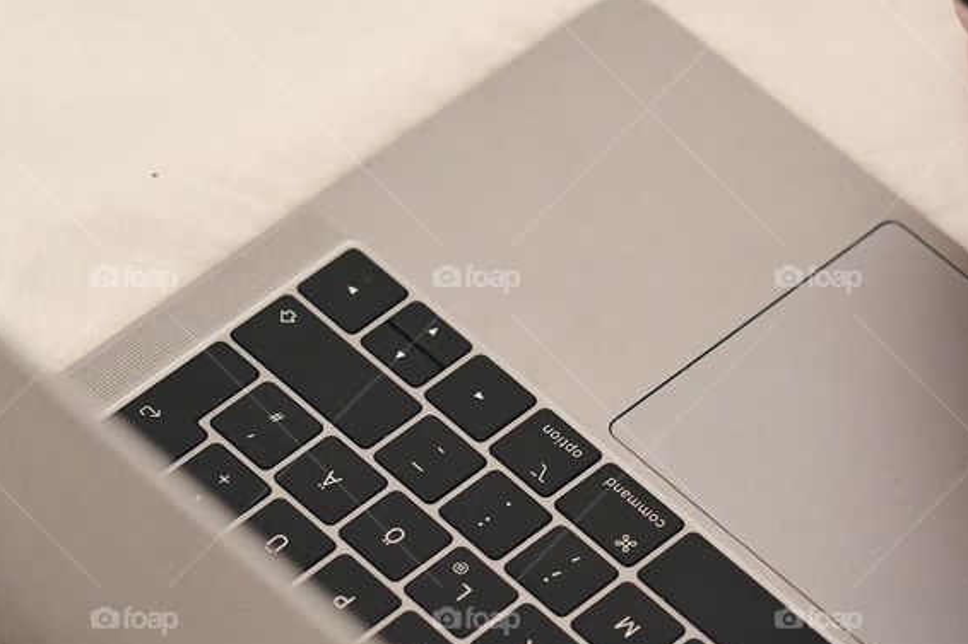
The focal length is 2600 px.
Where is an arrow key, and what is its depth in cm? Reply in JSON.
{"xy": [481, 397], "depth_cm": 57.2}
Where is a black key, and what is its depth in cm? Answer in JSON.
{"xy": [327, 371], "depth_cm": 56.9}
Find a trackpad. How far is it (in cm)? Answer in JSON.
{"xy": [948, 511], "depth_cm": 57.3}
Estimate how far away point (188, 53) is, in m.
0.639
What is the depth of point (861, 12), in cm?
66.8
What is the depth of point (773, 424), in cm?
58.2
